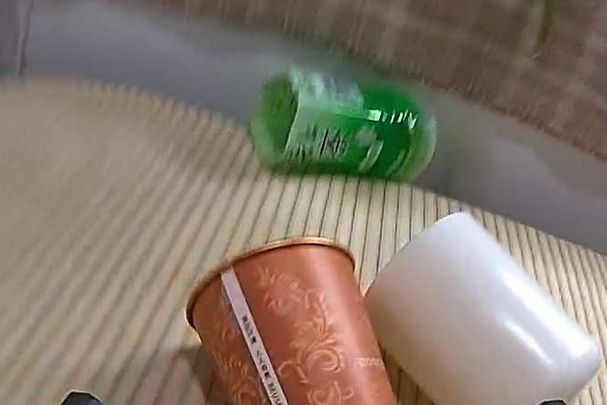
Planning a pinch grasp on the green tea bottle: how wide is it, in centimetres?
approx. 6.2 cm
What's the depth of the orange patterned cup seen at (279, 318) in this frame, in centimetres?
approx. 19.1 cm
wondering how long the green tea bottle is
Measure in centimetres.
approx. 12.5 cm
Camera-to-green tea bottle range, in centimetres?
approx. 33.4 cm
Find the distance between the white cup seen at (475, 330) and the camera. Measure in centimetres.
approx. 21.4 cm
